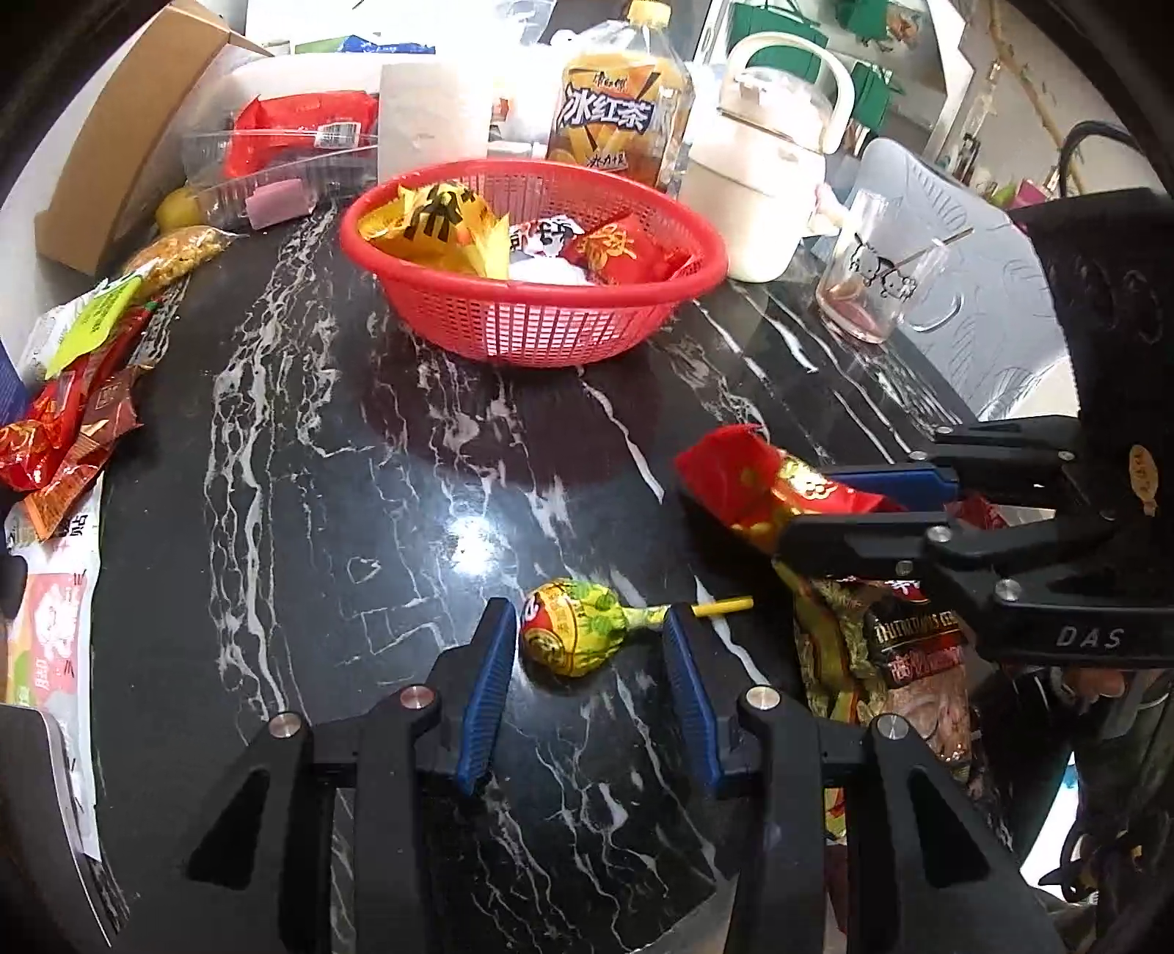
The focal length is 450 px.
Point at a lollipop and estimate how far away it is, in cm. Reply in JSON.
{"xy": [577, 624], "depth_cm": 10.6}
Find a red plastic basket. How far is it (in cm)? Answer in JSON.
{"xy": [511, 323], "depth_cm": 14.3}
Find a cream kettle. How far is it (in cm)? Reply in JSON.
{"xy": [756, 164], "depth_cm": 20.8}
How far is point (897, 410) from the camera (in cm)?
24.5
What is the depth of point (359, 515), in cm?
13.8
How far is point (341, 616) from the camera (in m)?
0.118
